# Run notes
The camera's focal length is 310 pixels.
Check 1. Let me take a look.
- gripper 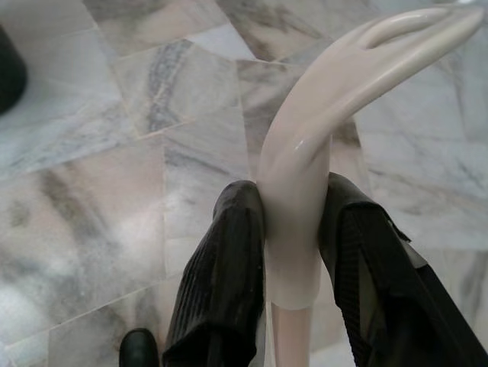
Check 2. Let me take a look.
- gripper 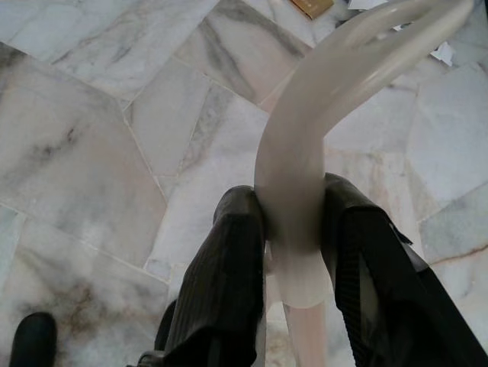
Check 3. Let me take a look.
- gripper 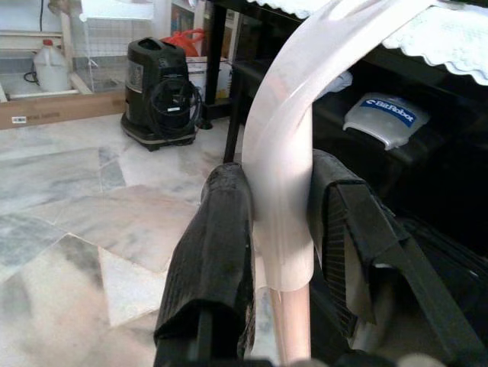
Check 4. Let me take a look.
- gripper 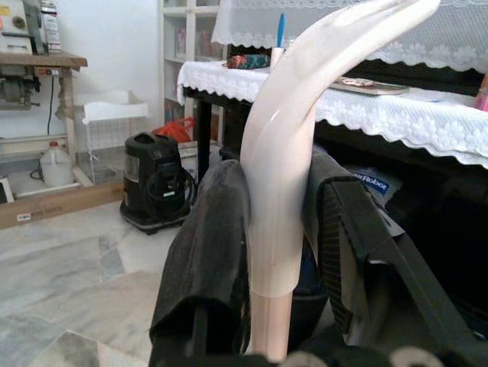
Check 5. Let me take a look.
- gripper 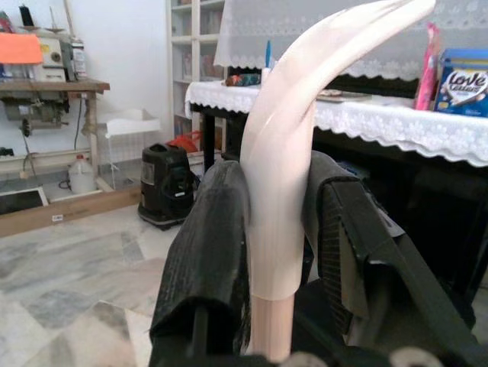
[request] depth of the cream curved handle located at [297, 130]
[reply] 78 mm
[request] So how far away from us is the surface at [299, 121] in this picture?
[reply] 77 mm
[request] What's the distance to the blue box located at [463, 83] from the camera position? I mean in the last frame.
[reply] 905 mm
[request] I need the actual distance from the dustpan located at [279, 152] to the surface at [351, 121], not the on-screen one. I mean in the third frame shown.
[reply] 826 mm
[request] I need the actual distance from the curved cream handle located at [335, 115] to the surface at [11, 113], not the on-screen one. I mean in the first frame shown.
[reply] 893 mm
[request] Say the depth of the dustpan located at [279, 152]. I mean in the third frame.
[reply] 78 mm
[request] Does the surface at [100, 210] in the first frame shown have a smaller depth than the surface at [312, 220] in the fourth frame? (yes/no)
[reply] no
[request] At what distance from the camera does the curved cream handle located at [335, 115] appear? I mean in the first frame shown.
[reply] 68 mm
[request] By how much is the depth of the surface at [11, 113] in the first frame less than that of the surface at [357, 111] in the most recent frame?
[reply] 322 mm
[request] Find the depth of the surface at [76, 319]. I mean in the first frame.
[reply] 609 mm
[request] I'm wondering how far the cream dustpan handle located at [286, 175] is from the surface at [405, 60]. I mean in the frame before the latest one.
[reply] 1151 mm
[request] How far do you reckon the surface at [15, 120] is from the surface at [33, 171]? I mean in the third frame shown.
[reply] 336 mm
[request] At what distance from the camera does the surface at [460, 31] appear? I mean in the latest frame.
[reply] 1021 mm
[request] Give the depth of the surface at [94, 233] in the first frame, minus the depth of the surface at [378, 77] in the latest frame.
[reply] -595 mm
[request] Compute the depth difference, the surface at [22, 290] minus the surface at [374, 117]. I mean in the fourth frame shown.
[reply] 171 mm
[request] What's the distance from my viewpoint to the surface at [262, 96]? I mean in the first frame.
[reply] 828 mm
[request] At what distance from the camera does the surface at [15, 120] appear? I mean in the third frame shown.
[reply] 1279 mm
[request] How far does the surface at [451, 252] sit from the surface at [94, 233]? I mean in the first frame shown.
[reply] 905 mm
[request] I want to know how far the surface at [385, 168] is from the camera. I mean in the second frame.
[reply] 820 mm
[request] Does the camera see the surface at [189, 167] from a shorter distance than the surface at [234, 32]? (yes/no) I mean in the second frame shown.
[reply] yes
